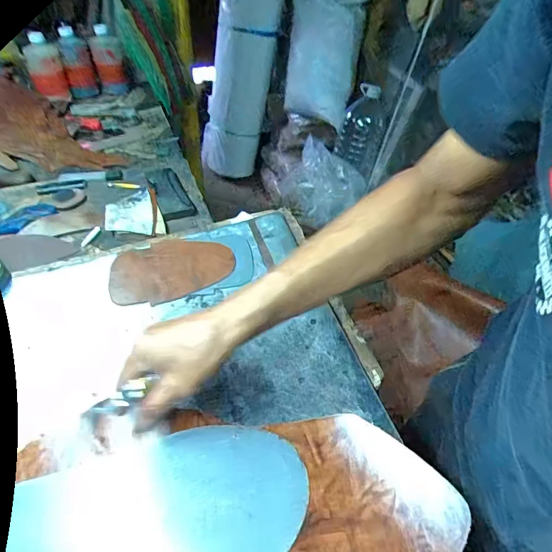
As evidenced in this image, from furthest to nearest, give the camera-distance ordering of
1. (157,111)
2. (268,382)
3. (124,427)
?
(157,111) > (268,382) > (124,427)

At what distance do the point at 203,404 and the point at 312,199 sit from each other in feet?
4.902

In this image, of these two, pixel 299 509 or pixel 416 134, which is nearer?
pixel 299 509

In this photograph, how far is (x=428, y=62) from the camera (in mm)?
1578

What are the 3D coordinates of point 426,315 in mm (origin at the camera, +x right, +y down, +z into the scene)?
(531, 139, 1462)

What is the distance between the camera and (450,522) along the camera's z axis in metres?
0.339

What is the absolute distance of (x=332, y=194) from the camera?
175.6cm

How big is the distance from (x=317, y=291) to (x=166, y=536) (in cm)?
24.2

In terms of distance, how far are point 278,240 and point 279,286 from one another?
0.784 ft

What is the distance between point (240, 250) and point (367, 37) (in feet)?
5.756

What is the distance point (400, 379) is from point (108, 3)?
1456mm

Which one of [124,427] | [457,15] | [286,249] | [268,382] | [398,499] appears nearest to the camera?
[398,499]

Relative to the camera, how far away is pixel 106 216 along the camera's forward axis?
2.160 ft

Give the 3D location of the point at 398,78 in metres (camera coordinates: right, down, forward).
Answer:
(0.484, -0.782, 1.634)

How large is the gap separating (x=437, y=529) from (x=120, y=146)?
86.4cm

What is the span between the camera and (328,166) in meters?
1.800

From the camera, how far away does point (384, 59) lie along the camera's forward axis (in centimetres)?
204.3

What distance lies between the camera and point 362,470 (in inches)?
14.93

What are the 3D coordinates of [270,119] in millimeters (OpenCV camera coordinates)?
(-28, -814, 2149)

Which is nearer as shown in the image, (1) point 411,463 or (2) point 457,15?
(1) point 411,463

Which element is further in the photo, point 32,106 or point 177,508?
point 32,106

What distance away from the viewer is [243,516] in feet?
1.169

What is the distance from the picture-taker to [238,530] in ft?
1.145
